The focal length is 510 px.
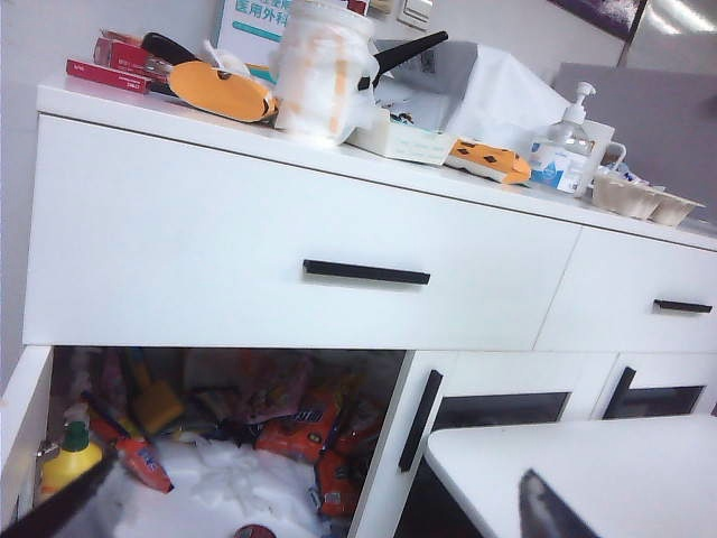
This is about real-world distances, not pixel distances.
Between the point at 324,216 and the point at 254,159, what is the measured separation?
8.7 centimetres

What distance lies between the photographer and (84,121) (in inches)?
14.84

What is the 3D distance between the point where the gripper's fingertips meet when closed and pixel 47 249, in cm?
39.0

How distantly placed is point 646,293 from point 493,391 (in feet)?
0.96

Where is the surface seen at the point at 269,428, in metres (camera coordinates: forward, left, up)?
(0.961, 0.186, -0.298)

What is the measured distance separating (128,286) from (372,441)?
60.5 centimetres

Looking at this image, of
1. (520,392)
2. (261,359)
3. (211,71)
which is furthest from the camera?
(261,359)

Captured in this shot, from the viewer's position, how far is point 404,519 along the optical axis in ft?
2.40

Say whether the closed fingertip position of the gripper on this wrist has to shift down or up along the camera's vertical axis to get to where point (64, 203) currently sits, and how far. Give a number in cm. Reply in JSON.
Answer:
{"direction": "up", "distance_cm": 8.9}

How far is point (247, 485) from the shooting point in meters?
0.86

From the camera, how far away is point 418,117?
0.84 metres

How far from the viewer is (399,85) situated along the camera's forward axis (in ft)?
2.92

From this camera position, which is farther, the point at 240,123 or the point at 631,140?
the point at 631,140

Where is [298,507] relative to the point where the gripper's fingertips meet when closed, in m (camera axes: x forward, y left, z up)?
(0.749, 0.106, -0.353)

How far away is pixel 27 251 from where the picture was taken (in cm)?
39.6

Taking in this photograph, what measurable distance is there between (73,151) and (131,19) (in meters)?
0.71

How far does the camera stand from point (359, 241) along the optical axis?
0.52 m

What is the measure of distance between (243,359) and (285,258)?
677 millimetres

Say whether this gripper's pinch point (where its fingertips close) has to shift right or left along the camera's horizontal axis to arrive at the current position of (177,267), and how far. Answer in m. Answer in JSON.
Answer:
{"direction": "left", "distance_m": 0.158}

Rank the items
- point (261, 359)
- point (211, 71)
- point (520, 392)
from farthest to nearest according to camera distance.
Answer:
point (261, 359)
point (520, 392)
point (211, 71)

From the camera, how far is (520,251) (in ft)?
2.06

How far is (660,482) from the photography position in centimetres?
69.6

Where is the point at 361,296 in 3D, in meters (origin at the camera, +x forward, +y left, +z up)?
(0.547, 0.007, -0.028)

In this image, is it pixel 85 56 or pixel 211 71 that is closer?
pixel 211 71

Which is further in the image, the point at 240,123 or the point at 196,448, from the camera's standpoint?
the point at 196,448

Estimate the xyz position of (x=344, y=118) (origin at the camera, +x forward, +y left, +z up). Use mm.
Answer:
(540, 25, 162)

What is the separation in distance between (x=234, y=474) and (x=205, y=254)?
56.5 centimetres
